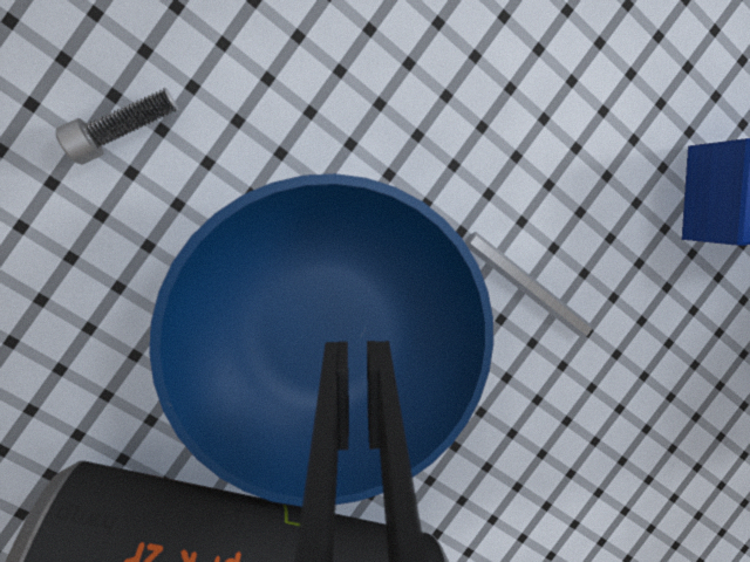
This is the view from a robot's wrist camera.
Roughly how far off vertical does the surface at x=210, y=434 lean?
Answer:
28 degrees.
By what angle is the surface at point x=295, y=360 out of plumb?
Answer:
90 degrees.
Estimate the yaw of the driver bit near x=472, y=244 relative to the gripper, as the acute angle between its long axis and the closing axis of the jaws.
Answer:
38 degrees.
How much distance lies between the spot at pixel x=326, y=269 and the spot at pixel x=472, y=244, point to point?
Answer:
2in.
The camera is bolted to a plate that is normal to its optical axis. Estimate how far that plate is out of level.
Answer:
14 degrees.
